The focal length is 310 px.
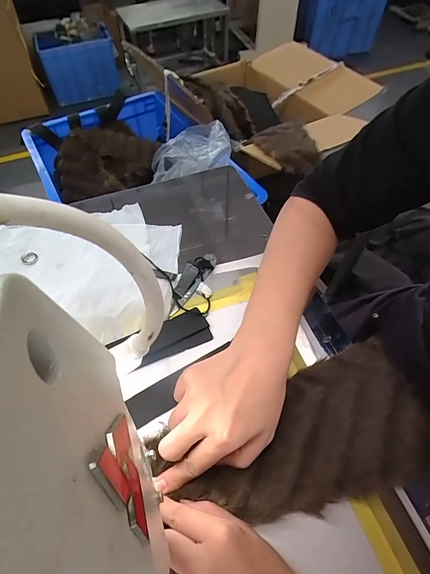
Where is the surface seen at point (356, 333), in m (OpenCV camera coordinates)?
(0.213, 0.072, 0.491)

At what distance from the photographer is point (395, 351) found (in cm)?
42.2

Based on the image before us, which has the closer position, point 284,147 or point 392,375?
point 392,375

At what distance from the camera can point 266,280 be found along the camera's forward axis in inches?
12.18

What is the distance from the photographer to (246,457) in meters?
0.25

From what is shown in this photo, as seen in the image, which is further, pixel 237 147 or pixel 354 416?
pixel 237 147

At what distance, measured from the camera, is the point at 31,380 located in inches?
2.56

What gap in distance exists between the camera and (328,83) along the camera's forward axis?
0.90 metres

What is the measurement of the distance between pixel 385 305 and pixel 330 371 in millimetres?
277

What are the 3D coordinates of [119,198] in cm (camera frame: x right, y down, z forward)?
(-14.7, -13.4, 48.2)

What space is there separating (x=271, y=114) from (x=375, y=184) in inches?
29.44

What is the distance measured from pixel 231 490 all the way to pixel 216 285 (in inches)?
8.46

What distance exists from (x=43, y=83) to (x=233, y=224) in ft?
7.91

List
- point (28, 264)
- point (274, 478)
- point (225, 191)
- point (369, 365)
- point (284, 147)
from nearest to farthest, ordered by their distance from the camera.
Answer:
point (274, 478) < point (369, 365) < point (28, 264) < point (225, 191) < point (284, 147)

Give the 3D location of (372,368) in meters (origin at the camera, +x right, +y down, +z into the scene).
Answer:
(0.148, 0.079, 0.306)

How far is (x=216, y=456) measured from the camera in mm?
231

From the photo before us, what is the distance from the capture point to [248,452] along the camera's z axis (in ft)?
0.81

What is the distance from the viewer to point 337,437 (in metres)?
0.27

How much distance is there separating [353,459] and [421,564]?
103mm

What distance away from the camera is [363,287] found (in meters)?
1.14

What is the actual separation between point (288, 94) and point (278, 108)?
4.0cm

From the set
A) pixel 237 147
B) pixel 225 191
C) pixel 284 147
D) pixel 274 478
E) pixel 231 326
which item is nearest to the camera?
pixel 274 478

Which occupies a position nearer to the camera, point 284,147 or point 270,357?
point 270,357
